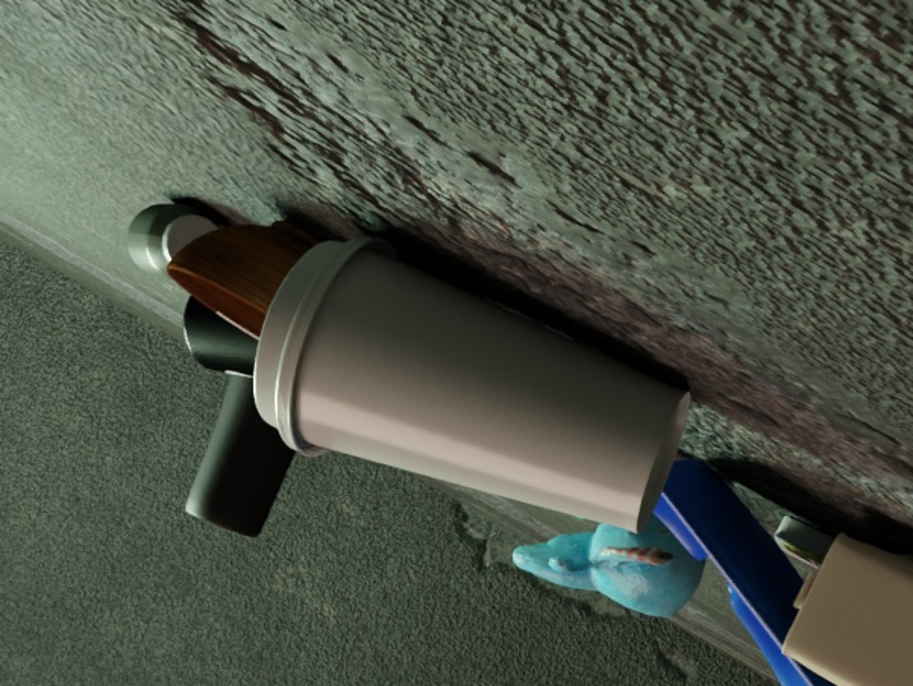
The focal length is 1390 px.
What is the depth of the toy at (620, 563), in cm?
131.7
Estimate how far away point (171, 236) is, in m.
1.06
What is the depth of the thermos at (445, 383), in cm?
77.6
